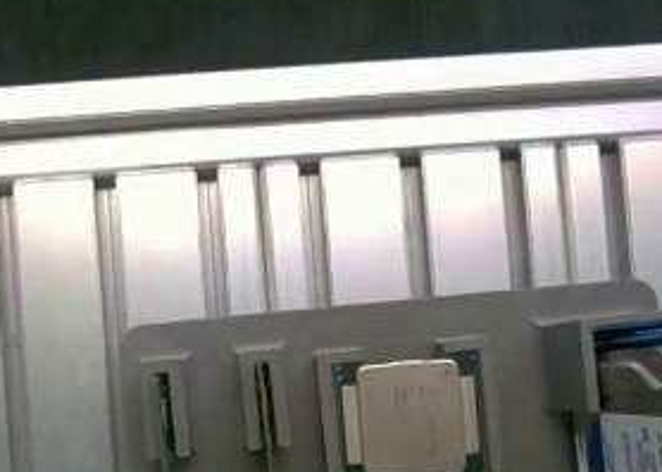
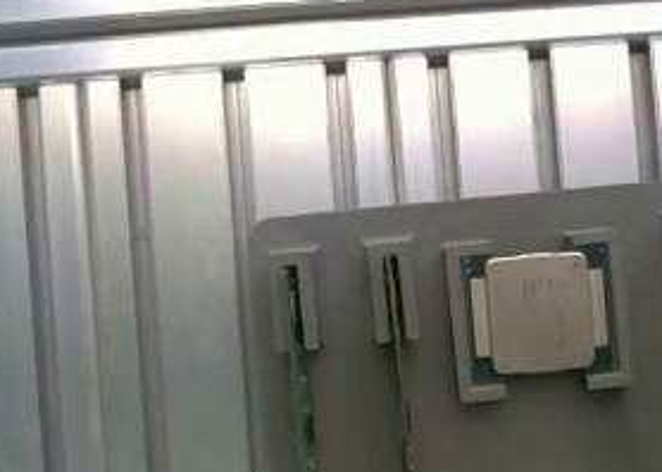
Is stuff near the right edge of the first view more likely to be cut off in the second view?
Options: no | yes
yes
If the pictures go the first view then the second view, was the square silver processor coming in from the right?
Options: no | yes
no
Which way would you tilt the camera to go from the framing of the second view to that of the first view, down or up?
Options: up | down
up
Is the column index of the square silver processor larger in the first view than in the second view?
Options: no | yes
no
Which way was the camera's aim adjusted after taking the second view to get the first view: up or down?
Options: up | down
up
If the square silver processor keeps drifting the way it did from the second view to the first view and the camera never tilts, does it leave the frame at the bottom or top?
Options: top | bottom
bottom
